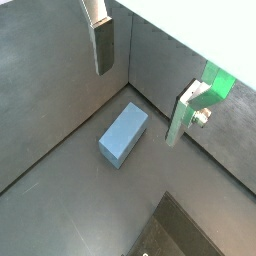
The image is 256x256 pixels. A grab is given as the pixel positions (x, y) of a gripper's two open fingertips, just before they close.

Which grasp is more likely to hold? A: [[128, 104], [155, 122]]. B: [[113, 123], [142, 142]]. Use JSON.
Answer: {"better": "B", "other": "slips"}

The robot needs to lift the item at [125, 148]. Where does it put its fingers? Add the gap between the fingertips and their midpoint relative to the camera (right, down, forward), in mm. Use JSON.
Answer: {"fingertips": [[119, 112], [148, 139]], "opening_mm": 83, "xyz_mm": [18, -6, 345]}

